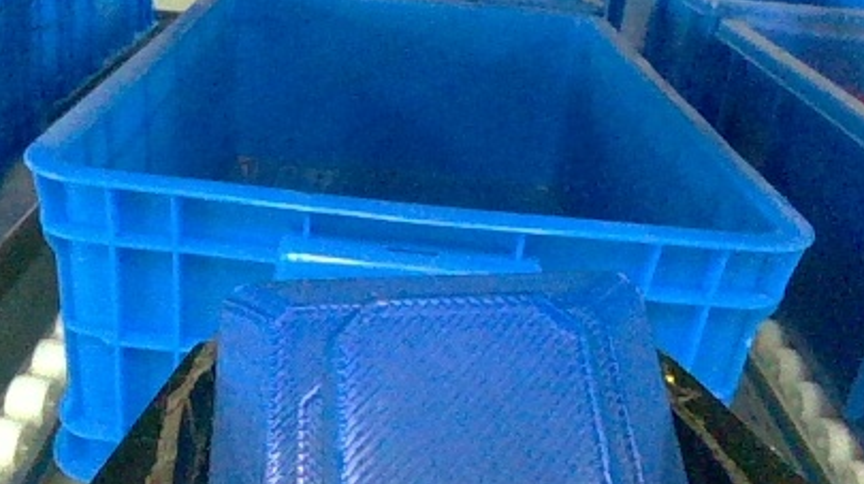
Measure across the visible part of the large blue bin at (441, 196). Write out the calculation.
Real size ≈ 32.1 cm
Opposite edges: (45, 230), (746, 170)
Apparent size = sqrt((746 - 45)^2 + (230 - 170)^2) = 704 px
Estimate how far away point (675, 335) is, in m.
0.36
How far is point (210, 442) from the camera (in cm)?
7.7
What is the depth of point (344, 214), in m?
0.34
